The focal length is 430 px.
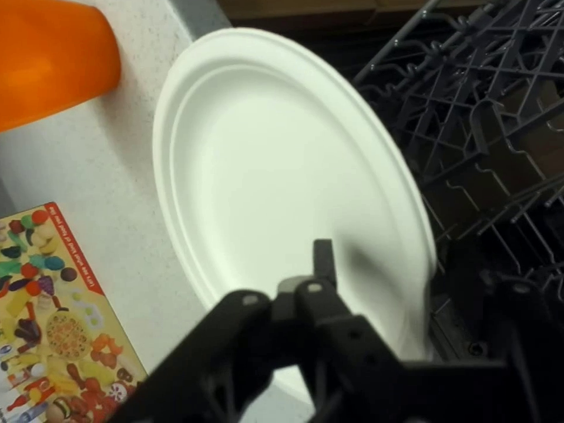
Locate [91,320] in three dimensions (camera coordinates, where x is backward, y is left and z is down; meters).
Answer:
(-0.481, 0.206, 0.119)

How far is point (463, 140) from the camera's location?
28.9cm

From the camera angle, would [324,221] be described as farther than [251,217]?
No

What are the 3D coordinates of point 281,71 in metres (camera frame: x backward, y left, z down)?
(-0.141, 0.000, -0.046)

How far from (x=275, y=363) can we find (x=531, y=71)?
226 mm

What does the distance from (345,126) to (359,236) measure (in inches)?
1.95

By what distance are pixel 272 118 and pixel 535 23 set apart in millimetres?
193

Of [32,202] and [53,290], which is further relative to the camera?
[32,202]

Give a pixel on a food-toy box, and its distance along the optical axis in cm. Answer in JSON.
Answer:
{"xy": [40, 317], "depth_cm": 46.0}

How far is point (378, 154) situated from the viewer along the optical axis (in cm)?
12.7

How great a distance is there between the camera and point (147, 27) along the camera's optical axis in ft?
0.767

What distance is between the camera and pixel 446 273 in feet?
0.512

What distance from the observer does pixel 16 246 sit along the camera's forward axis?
1.566 feet

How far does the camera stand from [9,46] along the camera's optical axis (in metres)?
0.221

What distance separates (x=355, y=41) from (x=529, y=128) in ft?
0.537

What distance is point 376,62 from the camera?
282 mm

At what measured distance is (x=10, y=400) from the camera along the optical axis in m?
0.420

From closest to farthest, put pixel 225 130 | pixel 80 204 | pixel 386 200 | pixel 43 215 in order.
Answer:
pixel 386 200, pixel 225 130, pixel 80 204, pixel 43 215
